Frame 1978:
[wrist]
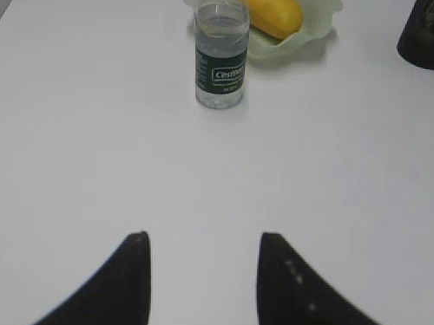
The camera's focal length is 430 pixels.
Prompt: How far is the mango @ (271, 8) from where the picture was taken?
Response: about 577 millimeters

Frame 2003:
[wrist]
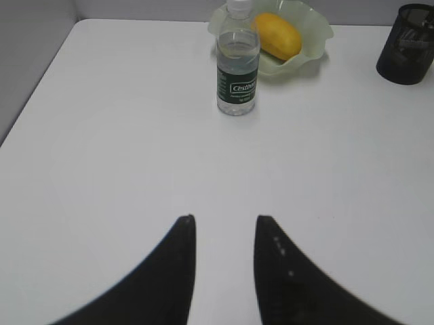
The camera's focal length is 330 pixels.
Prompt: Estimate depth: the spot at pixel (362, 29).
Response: about 681 millimeters

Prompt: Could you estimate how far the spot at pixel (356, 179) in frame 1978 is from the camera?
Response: about 456 millimeters

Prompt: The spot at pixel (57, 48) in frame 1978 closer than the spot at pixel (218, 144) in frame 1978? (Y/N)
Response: N

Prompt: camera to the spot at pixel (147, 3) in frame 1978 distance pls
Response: about 658 millimeters

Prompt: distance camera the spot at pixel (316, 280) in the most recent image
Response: about 78 millimeters

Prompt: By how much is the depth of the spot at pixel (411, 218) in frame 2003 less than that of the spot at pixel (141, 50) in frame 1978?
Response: 182 millimeters

